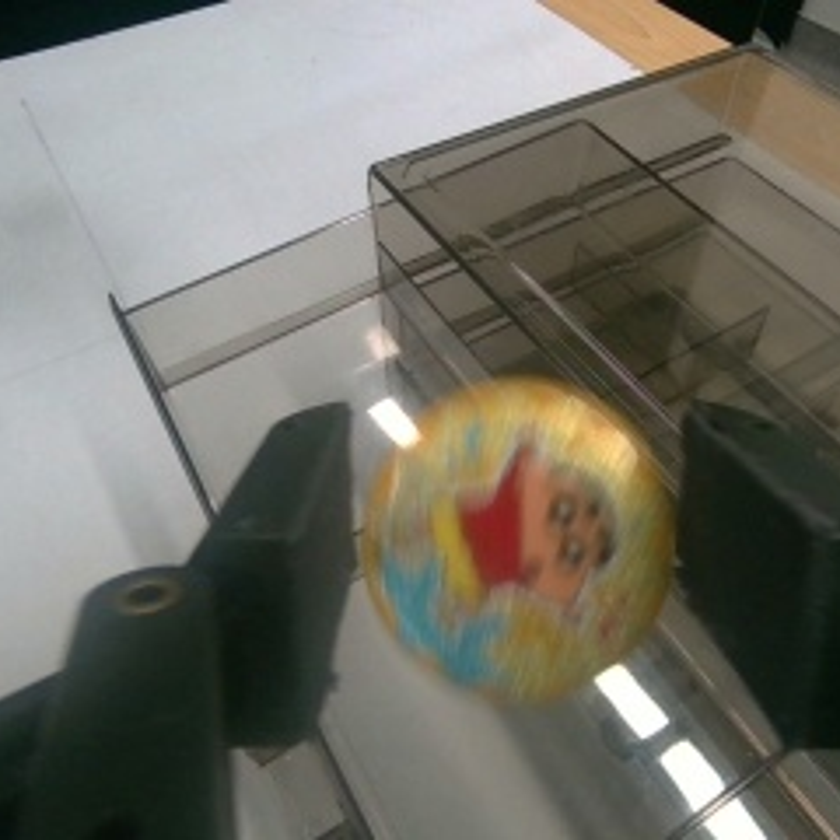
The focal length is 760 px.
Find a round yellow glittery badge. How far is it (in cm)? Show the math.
Location: (516, 547)
Endpoints: (426, 659), (618, 418)
Apparent size = √((618 - 426)² + (659 - 418)²) = 308 px
True size ≈ 3.6 cm
Distance from the camera = focal length × true size / apparent size = 760 × 3.6 / 308 = 8.9 cm
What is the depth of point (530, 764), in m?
0.198
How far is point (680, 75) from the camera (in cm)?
21.1
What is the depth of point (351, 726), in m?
0.205
